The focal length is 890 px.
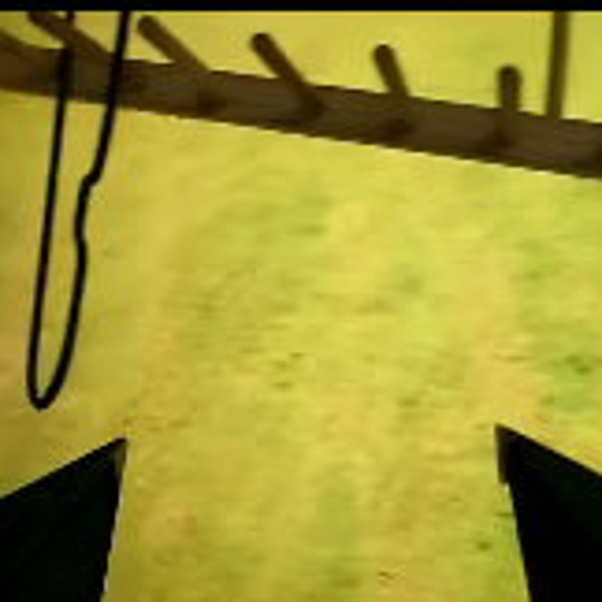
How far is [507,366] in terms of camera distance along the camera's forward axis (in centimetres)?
35.7

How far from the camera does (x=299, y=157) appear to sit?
0.38 m

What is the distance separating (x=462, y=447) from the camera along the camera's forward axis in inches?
14.08

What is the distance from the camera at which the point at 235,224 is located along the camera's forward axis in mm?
384

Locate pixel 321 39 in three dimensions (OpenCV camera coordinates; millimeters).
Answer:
(9, -111, 384)

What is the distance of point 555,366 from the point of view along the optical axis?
1.158 feet

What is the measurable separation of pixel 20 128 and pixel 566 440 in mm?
274

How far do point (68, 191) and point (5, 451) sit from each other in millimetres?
121

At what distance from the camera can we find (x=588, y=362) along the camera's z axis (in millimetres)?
350

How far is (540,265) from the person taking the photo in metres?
0.36

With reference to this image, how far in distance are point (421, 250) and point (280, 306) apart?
0.06m

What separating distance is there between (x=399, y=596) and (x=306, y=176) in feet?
0.58

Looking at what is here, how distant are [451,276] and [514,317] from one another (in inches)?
1.18

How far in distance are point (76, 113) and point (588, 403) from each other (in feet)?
0.83

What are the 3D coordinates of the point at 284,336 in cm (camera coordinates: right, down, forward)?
(-0.7, 1.5, 37.6)

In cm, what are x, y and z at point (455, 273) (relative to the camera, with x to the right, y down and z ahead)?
(6.2, -1.1, 36.4)

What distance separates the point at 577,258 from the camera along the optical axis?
0.35 meters

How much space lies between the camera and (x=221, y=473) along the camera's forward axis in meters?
0.38
